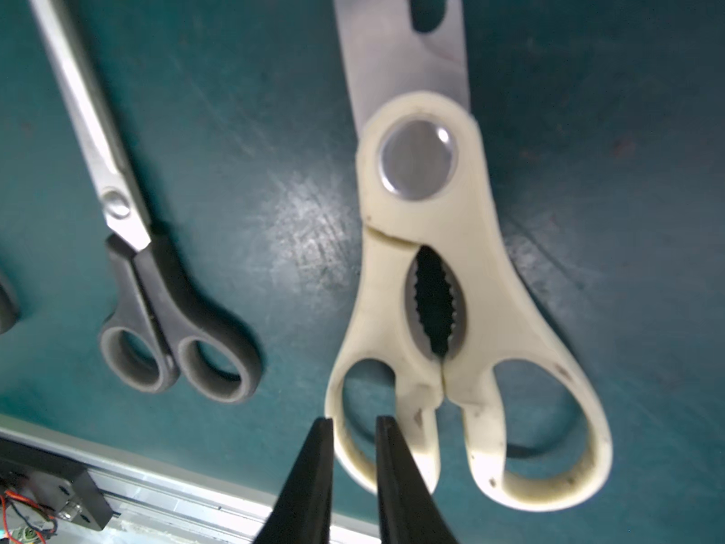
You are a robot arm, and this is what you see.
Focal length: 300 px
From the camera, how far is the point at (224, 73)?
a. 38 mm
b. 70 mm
b
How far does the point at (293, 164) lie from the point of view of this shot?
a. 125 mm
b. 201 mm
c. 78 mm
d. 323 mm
c
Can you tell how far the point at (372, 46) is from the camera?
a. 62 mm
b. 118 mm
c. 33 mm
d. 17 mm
a
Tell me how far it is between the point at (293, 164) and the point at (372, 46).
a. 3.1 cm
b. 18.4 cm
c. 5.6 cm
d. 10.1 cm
a
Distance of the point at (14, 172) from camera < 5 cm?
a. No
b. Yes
a
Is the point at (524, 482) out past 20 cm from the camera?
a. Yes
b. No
b
